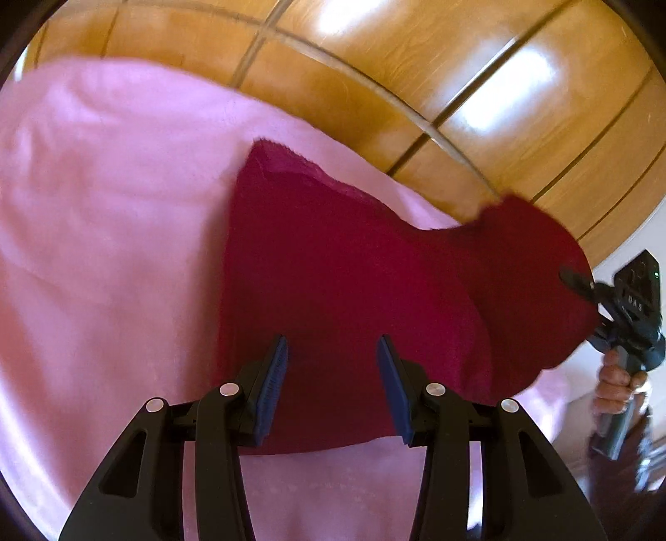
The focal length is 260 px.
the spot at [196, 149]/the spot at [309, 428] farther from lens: The spot at [196, 149].
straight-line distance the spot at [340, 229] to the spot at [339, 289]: 6.4 cm.
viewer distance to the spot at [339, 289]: 19.7 cm.
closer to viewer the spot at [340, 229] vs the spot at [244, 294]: The spot at [244, 294].
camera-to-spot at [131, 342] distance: 10.4 cm.
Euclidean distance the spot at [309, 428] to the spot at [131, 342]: 11.4 cm.
